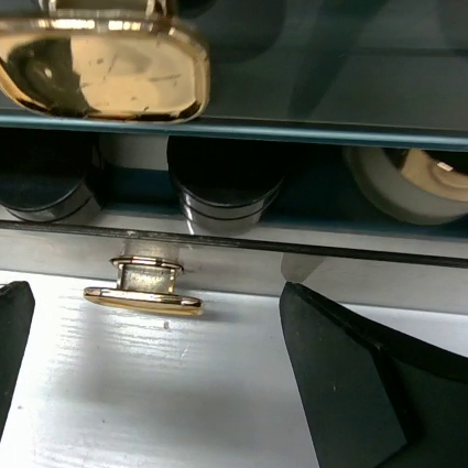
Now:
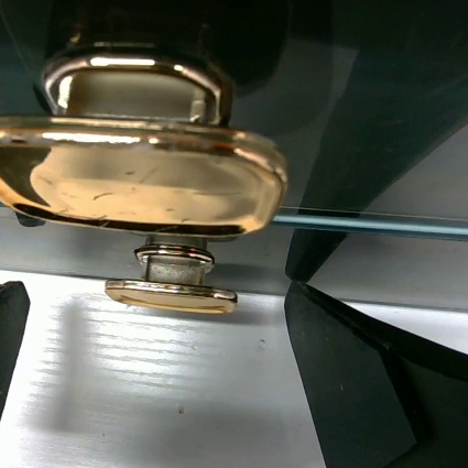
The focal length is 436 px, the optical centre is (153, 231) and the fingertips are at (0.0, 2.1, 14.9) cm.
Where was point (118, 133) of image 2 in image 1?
[87, 20]
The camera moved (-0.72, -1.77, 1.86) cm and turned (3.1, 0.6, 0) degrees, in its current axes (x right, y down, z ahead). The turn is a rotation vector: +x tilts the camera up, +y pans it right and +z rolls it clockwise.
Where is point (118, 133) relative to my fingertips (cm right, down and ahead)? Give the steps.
Same point in image 1: (87, 20)
Lens distortion: small
Without the rotation = (87, 20) rotated by (-3.1, -0.6, 0) degrees = (84, 48)
Disparity in y = 48 − 133 = -85 px
Pixels from centre = 48 − 231 = -183 px
Depth = (focal length × move down − pixels from centre × move ahead) ÷ disparity = (436 × (-1.77) − (-183) × 1.86) ÷ (-85) = (-771.72 − (-340.38)) ÷ (-85) = -431.34 ÷ (-85) = 5.1 cm
Right of the camera = (x − centre x) × depth ÷ focal length = (118 − 153) × 5.1 ÷ 436 = -0.4 cm
Down from the camera = (y − centre y) × depth ÷ focal length = (133 − 231) × 5.1 ÷ 436 = -1.1 cm
From the fingertips = (right, down, depth) − fingertips = (-0.4, -1.1, 5.1) − (0.0, 2.1, 14.9) = (-0.4, -3.2, -9.8) cm
Is that point where the fingertips would close? no
